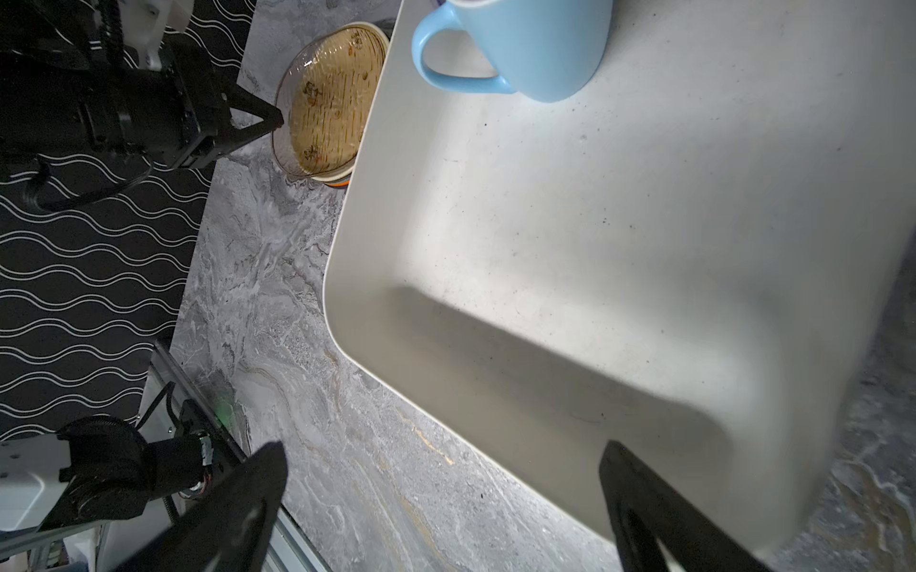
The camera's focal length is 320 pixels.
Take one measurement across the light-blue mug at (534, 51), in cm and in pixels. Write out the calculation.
Physical size ≈ 11.8 cm
Edge pixels: (412, 51), (603, 51)
Apparent size = 603 − 412 = 191 px
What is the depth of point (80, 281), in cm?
52.8
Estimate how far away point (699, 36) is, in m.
0.189
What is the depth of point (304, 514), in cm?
33.2
